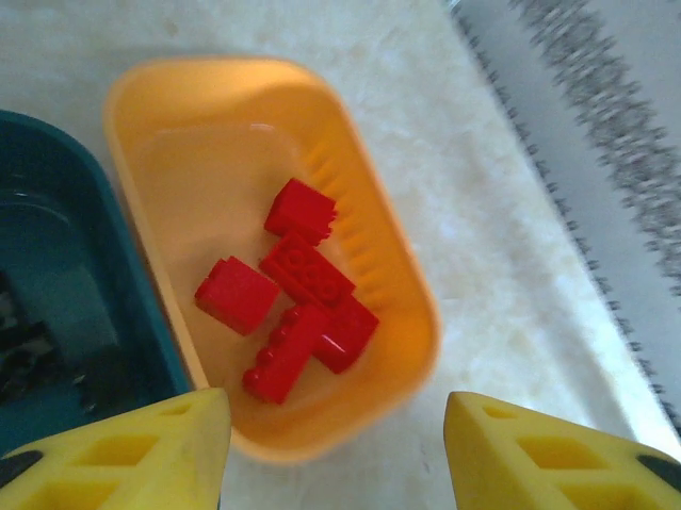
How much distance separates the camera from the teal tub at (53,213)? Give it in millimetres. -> It's roughly 249 millimetres from the lens.
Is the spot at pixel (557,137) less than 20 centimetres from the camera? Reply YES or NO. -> NO
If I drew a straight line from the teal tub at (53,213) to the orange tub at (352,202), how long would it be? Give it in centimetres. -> Roughly 19.6 centimetres in a straight line.
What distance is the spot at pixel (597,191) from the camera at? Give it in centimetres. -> 53.8 centimetres from the camera.
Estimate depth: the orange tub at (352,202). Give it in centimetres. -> Approximately 31.9 centimetres.
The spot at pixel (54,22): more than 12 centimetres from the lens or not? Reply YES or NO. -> YES
